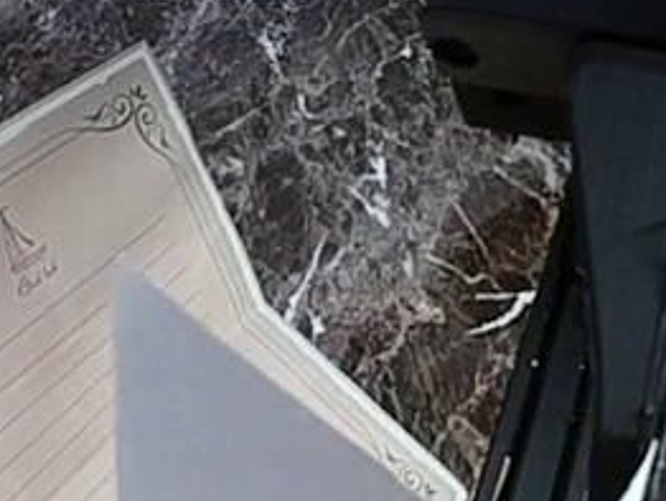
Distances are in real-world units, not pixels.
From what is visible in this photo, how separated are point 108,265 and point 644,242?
0.843 ft

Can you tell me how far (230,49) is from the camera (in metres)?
0.459

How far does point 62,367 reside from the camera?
0.316 metres

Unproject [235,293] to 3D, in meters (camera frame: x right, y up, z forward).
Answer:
(-0.043, -0.019, 0.382)

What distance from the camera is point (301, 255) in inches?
16.51

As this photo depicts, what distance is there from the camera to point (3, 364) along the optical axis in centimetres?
29.8

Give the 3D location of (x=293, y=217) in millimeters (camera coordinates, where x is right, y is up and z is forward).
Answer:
(-19, 16, 428)

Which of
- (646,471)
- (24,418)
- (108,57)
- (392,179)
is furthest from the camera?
(392,179)

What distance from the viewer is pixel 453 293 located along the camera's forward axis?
449 mm

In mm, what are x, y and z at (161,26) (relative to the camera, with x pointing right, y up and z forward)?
(-92, 115, 444)

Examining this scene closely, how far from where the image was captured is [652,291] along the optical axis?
0.353 ft

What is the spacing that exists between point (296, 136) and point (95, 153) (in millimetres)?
146

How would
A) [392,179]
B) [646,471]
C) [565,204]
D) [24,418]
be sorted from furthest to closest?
1. [565,204]
2. [392,179]
3. [24,418]
4. [646,471]

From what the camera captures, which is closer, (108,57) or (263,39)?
(108,57)

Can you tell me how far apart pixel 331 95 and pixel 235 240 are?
0.133 metres

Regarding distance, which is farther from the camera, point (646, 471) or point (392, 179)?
point (392, 179)

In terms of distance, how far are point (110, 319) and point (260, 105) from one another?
0.162 m

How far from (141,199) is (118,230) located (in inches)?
0.63

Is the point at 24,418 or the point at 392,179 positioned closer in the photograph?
the point at 24,418

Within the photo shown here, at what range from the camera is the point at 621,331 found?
4.30 inches

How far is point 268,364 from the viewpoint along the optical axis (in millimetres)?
382

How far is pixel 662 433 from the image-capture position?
0.105m

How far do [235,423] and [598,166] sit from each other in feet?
0.193
